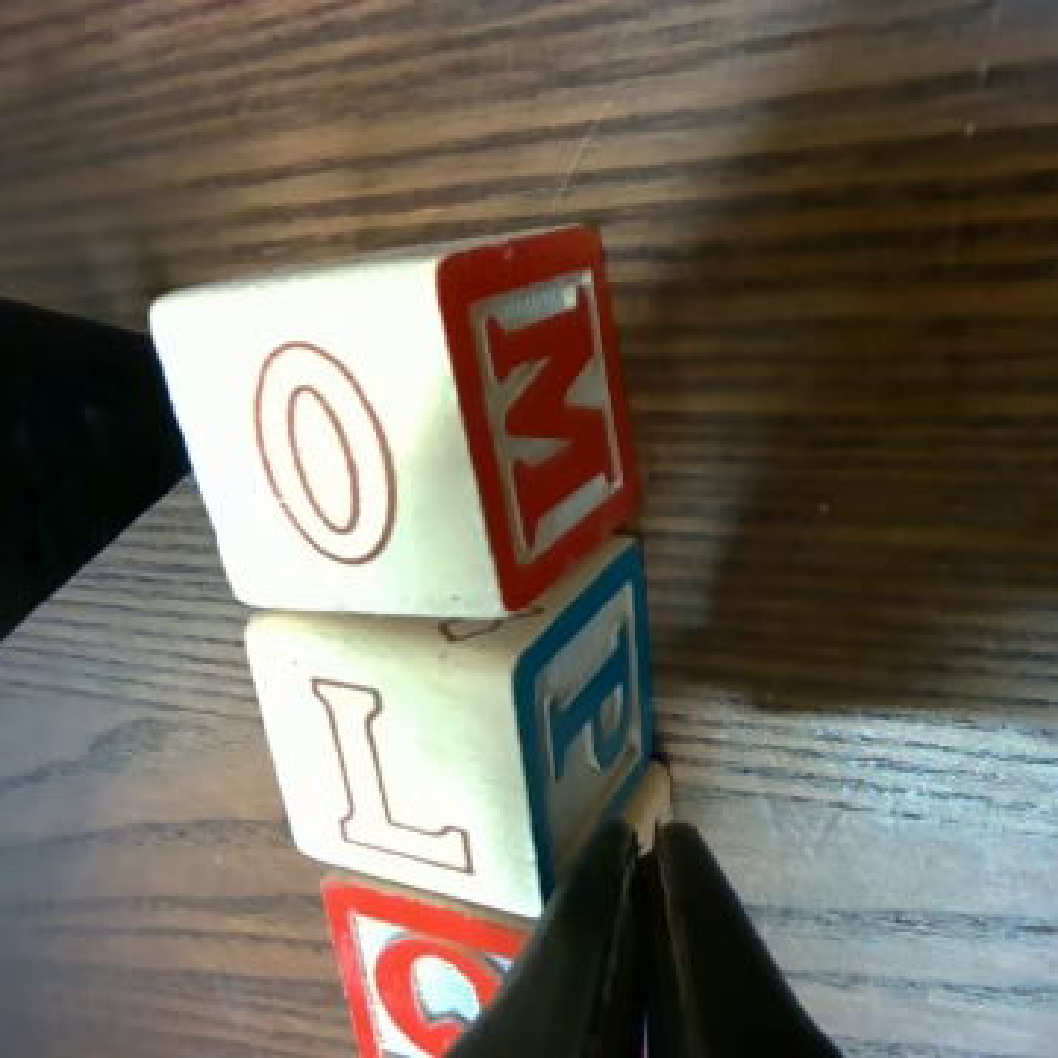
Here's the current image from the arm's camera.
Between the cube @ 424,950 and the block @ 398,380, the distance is 6.0 centimeters.
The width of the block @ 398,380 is 4.1 centimeters.
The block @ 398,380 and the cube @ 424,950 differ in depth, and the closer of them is the block.
